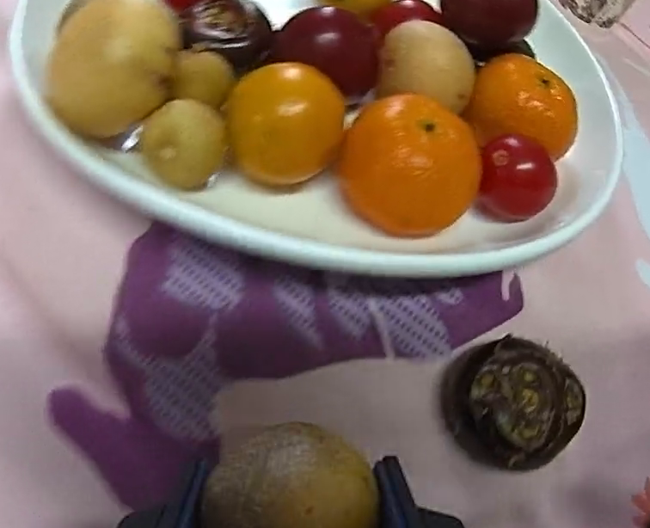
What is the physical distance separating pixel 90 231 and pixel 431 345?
0.374 ft

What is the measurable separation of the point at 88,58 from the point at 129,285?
0.224ft

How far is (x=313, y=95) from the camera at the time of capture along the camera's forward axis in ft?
0.493

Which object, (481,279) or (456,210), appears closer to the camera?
(456,210)

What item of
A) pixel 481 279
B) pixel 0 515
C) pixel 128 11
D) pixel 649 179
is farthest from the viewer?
pixel 649 179

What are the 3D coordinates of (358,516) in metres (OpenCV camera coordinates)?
(0.007, 0.050, 0.096)

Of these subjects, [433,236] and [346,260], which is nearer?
[346,260]

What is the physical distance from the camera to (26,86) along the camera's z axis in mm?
139

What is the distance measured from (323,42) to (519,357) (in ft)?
0.388

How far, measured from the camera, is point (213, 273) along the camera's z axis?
15.9cm

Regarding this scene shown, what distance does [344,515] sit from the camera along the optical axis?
9.5 cm

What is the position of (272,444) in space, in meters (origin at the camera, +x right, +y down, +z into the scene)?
(-0.011, 0.037, 0.103)

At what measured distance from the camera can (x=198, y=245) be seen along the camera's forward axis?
0.163m

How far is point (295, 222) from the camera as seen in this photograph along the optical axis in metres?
0.164

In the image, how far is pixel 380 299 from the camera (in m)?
0.166

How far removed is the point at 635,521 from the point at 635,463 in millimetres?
21

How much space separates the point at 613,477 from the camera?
155 millimetres

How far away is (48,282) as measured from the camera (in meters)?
0.145

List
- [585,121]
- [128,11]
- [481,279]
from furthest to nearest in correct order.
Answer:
[585,121]
[481,279]
[128,11]

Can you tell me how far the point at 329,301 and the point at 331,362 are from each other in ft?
0.064

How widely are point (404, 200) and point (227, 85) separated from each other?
2.77 inches

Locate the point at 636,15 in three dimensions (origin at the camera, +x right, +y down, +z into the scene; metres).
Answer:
(0.252, -0.209, 0.341)

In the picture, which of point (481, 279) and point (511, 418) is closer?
point (511, 418)
